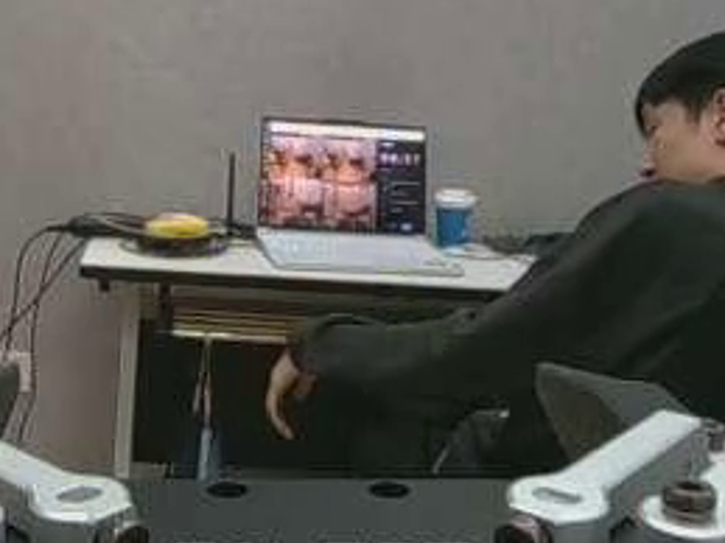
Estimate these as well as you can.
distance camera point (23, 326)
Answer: 2.356m.
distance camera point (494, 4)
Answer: 2.400m.
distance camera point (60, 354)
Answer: 2.378m.
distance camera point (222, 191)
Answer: 2.381m.
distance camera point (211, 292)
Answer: 1.982m.
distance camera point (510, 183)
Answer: 2.482m.
